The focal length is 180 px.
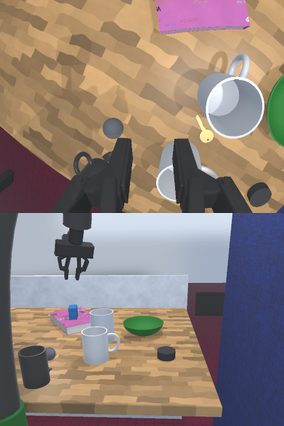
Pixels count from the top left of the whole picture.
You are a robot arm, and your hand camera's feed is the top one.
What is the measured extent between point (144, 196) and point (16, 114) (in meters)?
0.387

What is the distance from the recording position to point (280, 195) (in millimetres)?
325

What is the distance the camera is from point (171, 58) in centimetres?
31.5

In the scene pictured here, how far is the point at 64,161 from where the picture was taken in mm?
413

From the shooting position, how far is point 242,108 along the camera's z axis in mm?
275

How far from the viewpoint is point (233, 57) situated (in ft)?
0.960

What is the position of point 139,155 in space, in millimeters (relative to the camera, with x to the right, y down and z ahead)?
(-5, 99, 368)

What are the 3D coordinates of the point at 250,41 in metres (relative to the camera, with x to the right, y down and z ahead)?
(0.191, -0.121, 0.279)

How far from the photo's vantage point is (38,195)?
1.480 metres

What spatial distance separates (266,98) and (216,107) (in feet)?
0.338

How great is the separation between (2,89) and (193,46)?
0.485 meters

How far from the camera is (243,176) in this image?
0.335 m

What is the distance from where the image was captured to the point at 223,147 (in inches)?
13.04

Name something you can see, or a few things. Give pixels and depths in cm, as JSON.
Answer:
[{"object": "mug", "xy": [232, 101], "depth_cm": 30.6}, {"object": "cap", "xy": [258, 194], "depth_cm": 31.2}, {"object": "ball", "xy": [112, 128], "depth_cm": 32.4}, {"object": "key", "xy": [204, 131], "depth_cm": 32.9}, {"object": "plug", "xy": [107, 156], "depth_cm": 37.5}]
